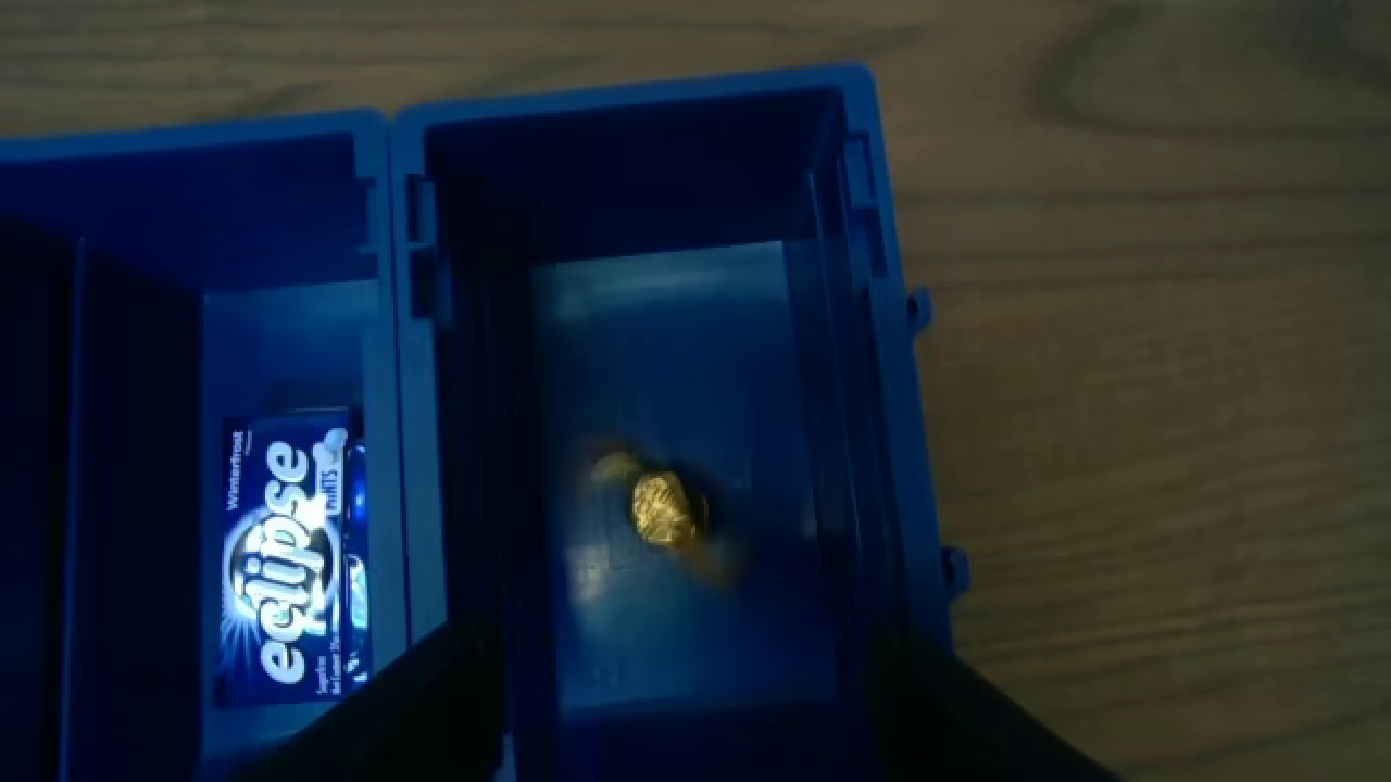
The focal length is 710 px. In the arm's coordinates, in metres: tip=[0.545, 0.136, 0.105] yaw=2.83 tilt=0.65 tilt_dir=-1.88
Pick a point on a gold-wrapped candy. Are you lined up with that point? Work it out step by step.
Gold-wrapped candy: pixel (666, 507)
Going straight down, the gripper lands at: (692, 559)
Error right in the image ≈ -0.007 m
Error up in the image ≈ 0.016 m
Image right, in the arm's axes = (cos(yaw), sin(yaw)) = (cos(2.83), sin(2.83)) = (-0.952, 0.307)
Image up, in the arm's axes = (-sin(yaw), cos(yaw)) = (-0.307, -0.952)
Move = error right × image right + error up × image up = -0.007 × (-0.952, 0.307) + 0.016 × (-0.307, -0.952) = (0.002, -0.017) m
Target = tip + move = (0.545, 0.136) + (0.002, -0.017) = (0.547, 0.119) m
Length of the move = √(0.002² + (-0.017)²) = 0.017 m
Lined up (within 0.02 m)? 0.017 < 0.02, so yes
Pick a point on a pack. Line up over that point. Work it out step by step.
Pack: pixel (285, 559)
Going straight down, the gripper lands at: (692, 559)
Error right in the image ≈ -0.105 m
Error up in the image ≈ -0.001 m
Image right, in the arm's axes = (cos(yaw), sin(yaw)) = (cos(2.83), sin(2.83)) = (-0.952, 0.307)
Image up, in the arm's axes = (-sin(yaw), cos(yaw)) = (-0.307, -0.952)
Move = error right × image right + error up × image up = -0.105 × (-0.952, 0.307) + (-0.001) × (-0.307, -0.952) = (0.100, -0.031) m
Target = tip + move = (0.545, 0.136) + (0.100, -0.031) = (0.645, 0.105) m
Length of the move = √(0.100² + (-0.031)²) = 0.105 m
Already lined up (within 0.02 m)? 0.105 ≥ 0.02, so no
